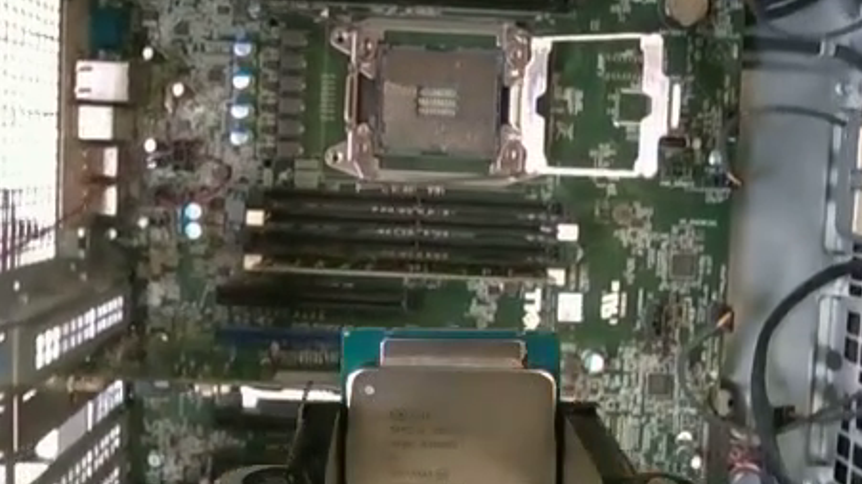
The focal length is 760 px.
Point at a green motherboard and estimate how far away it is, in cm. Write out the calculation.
Position in the image: (421, 117)
Opposite edges: (126, 192), (728, 205)
Size in the image = √((728 - 126)² + (205 - 192)²) = 602 px
Real size ≈ 28.7 cm
Distance from the camera = focal length · real size / size in the image = 760 · 28.7 / 602 = 36.2 cm
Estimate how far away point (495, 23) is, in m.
0.35
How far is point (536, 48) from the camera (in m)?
0.35
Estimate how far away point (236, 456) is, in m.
0.37
